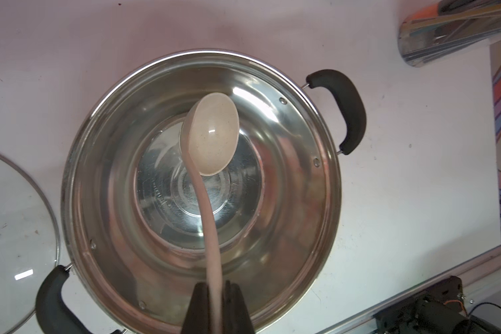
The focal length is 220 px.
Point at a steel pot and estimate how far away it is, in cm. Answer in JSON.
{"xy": [130, 217], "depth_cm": 27.6}
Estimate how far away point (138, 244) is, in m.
0.275
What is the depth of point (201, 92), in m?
0.240
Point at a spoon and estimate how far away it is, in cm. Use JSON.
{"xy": [210, 127], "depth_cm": 26.3}
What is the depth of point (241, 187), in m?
0.335
